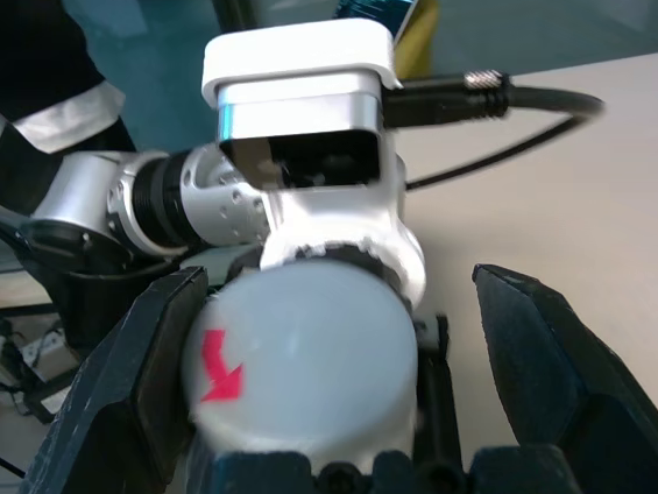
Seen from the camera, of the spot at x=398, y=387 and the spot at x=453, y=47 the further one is the spot at x=453, y=47.
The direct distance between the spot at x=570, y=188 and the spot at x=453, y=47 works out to 56.7 cm.
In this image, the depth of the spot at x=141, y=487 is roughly 8.1 cm.
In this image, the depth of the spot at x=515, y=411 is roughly 10.0 cm.
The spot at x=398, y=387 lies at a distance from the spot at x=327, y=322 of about 2.1 cm.
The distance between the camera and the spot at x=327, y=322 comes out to 10.4 cm.
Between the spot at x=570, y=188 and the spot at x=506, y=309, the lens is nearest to the spot at x=506, y=309.
